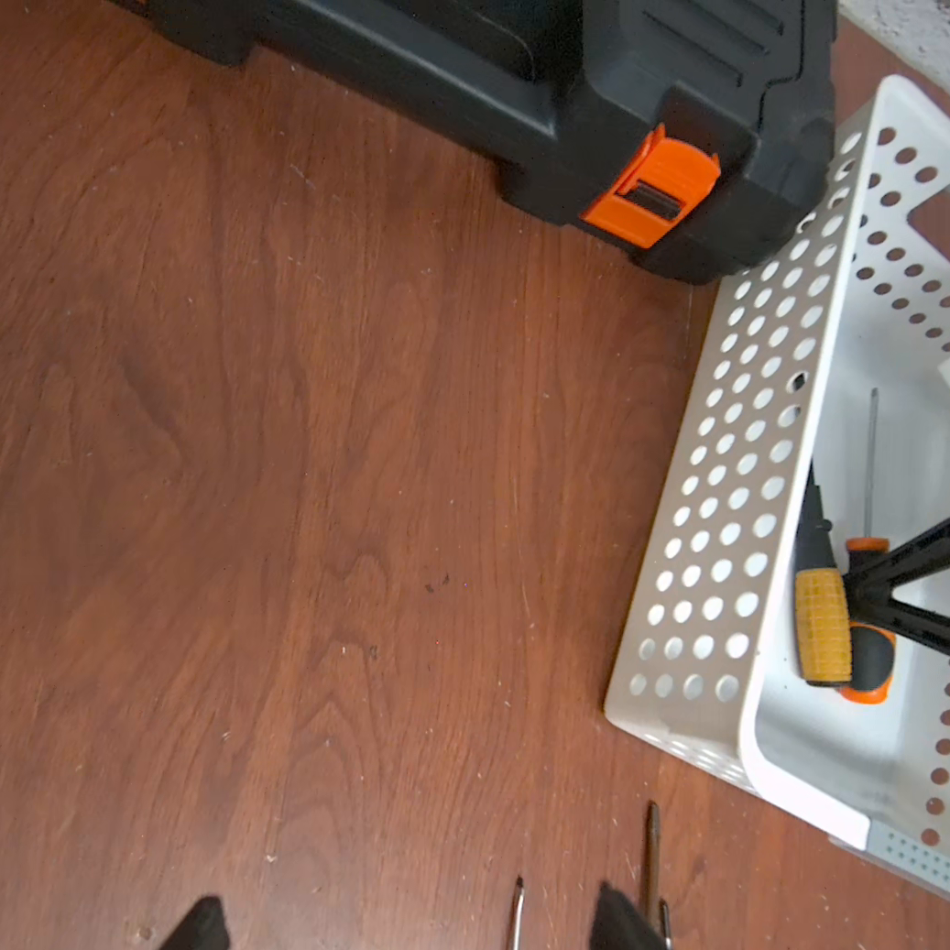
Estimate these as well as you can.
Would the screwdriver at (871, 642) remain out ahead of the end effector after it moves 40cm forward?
no
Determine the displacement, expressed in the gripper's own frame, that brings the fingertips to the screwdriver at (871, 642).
9.0in to the right, 3.2in down, 7.5in forward
